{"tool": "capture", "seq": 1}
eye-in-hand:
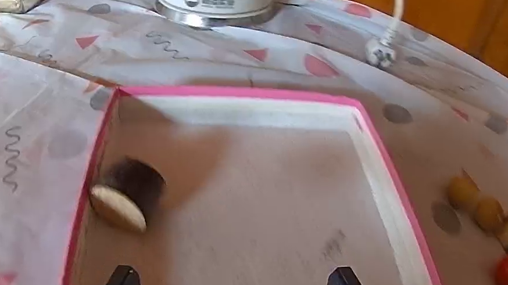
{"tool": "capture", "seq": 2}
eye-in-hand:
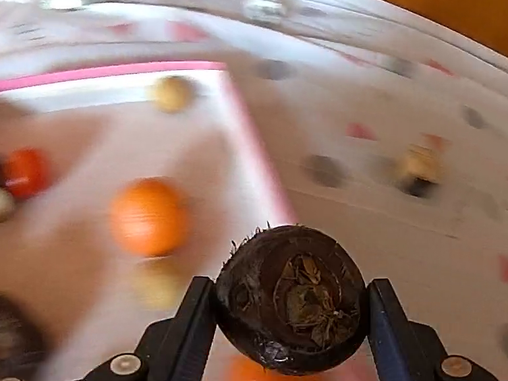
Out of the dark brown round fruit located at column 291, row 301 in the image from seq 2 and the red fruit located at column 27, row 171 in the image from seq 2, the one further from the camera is the red fruit.
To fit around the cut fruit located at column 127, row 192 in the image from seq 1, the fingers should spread 1.4in.
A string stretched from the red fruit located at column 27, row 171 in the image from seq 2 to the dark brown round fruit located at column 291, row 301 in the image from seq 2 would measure 6.9in.
